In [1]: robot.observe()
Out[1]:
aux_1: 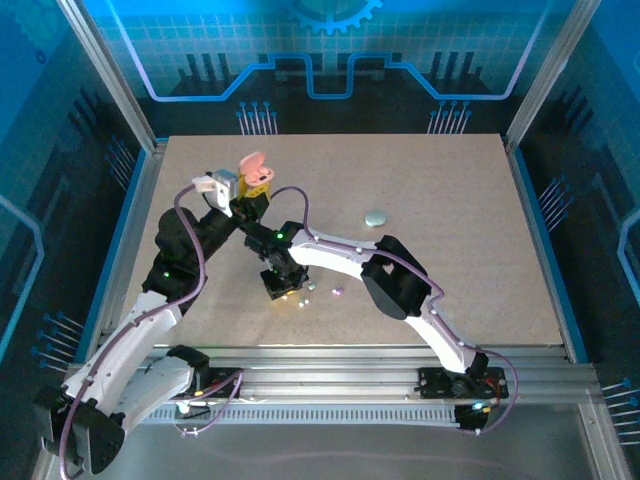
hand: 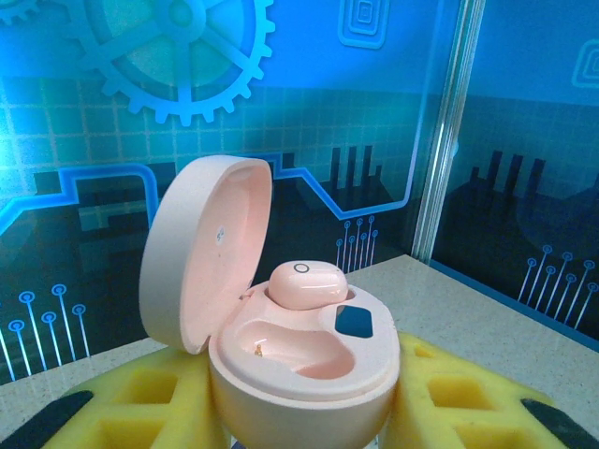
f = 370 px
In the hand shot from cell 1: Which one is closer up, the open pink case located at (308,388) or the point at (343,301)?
open pink case located at (308,388)
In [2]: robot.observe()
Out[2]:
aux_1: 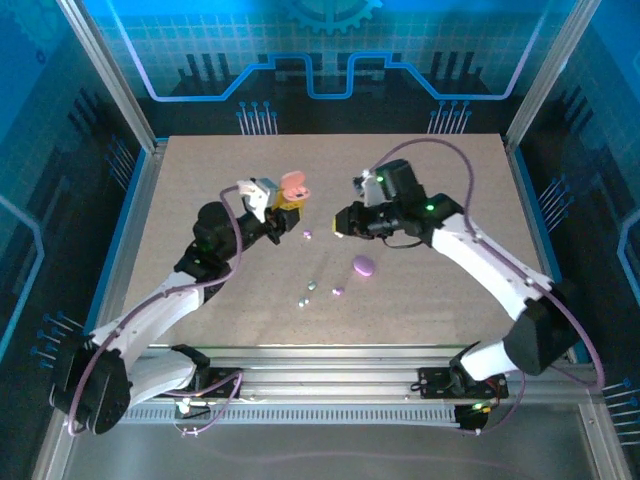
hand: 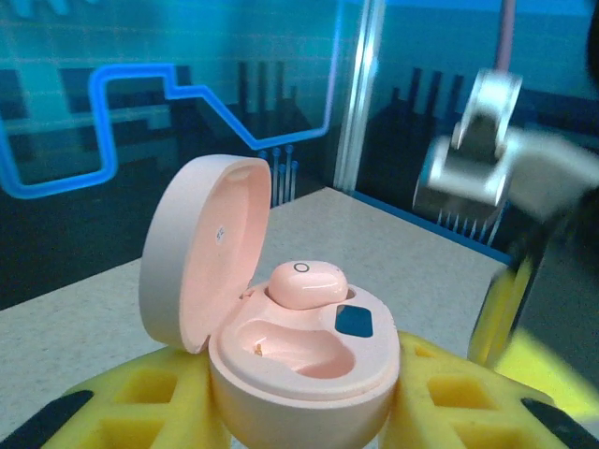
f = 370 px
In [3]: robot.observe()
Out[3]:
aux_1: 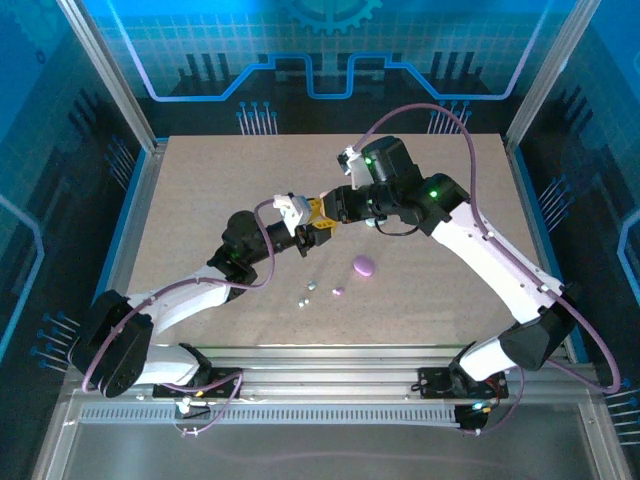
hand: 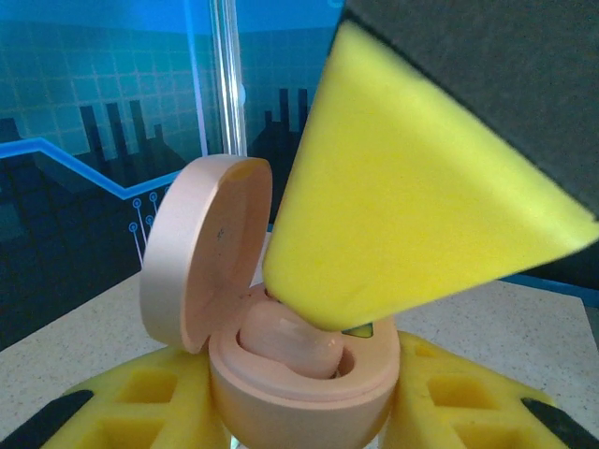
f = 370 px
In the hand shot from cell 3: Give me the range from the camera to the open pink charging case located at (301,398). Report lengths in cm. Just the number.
5.7
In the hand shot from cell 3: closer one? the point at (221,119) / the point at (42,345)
point at (42,345)
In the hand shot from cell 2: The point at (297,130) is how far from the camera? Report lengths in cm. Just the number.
75.3
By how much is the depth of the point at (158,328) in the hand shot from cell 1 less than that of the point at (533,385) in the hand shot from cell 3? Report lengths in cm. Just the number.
34.9
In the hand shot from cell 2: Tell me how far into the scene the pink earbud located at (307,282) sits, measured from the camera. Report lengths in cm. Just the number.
8.8
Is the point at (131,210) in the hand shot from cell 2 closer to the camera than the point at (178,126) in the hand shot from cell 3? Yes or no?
yes
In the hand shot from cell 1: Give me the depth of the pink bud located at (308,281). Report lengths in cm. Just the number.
8.7
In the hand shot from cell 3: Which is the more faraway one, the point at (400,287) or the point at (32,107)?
point at (32,107)
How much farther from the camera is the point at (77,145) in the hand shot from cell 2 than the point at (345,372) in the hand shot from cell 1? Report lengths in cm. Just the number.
40.0
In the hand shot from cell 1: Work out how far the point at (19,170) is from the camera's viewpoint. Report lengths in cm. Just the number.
43.6
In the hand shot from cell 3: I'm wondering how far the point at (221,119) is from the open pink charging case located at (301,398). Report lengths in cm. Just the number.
78.6
